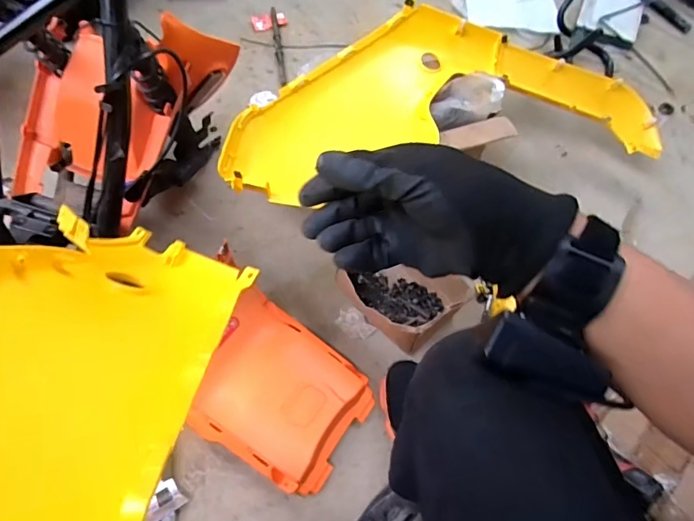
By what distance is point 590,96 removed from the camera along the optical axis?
99.1cm

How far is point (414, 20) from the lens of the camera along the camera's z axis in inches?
34.26

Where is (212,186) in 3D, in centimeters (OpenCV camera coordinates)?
(-27.4, -14.9, 92.0)

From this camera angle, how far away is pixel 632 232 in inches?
38.73

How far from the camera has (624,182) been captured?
3.451 feet

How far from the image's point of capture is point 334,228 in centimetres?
32.1

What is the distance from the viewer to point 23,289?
1.082 feet

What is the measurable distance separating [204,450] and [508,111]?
96.3cm

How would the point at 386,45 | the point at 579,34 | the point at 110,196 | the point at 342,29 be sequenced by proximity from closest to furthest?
the point at 110,196 → the point at 386,45 → the point at 579,34 → the point at 342,29

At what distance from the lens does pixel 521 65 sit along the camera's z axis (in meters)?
0.944

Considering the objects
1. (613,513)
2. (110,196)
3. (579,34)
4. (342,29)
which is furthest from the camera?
(342,29)

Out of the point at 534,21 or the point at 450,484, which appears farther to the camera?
the point at 534,21

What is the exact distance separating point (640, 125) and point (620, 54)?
0.431 metres

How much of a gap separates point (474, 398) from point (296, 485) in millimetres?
485

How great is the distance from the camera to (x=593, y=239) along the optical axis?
25.8 centimetres

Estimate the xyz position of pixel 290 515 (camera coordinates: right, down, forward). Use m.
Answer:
(-0.084, 0.373, 0.660)

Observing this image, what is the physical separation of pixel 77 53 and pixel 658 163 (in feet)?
4.034

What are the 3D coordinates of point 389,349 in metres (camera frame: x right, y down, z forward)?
(0.072, 0.155, 0.793)

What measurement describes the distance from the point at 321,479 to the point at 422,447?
1.410 ft

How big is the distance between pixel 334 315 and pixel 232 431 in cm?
25.7

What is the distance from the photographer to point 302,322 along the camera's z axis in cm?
81.8

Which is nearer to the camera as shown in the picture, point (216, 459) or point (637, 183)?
point (216, 459)

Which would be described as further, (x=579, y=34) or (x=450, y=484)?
(x=579, y=34)
